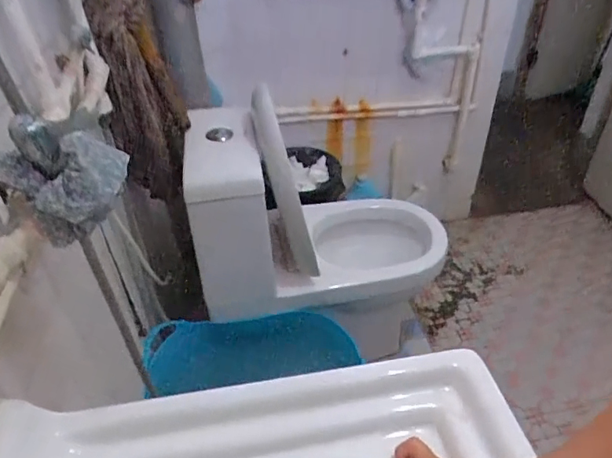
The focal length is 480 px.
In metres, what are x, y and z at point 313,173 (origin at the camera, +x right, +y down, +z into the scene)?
(0.025, -0.184, 1.591)

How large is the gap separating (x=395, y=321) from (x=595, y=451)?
1.22 metres

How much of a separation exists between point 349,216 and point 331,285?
0.33 metres

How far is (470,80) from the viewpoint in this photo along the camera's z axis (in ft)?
5.36

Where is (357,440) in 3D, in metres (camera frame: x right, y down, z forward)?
(0.049, 0.204, 0.454)

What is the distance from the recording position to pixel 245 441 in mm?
450

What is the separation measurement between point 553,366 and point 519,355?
0.344 feet

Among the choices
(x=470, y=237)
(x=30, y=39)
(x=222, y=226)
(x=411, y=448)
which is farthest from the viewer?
(x=470, y=237)

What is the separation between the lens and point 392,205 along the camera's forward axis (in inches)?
55.43

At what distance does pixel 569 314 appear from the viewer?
1.63 meters

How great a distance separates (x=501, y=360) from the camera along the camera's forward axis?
1517 mm

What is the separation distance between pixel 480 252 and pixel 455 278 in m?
0.29

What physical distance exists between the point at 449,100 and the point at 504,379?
0.96 metres

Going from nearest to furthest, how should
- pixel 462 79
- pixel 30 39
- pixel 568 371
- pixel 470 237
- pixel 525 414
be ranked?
pixel 30 39, pixel 525 414, pixel 568 371, pixel 462 79, pixel 470 237

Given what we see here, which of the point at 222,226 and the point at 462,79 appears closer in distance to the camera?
the point at 222,226

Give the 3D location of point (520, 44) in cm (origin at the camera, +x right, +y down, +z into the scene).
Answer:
(92.2, -79.5, 201.0)

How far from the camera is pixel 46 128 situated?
1.303 feet

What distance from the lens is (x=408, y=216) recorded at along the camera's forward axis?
56.40 inches

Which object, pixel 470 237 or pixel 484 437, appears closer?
pixel 484 437

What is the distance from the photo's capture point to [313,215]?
1.37m

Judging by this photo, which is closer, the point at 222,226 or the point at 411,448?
the point at 411,448

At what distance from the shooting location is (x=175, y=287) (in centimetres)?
109.2

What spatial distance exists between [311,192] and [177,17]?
0.62m
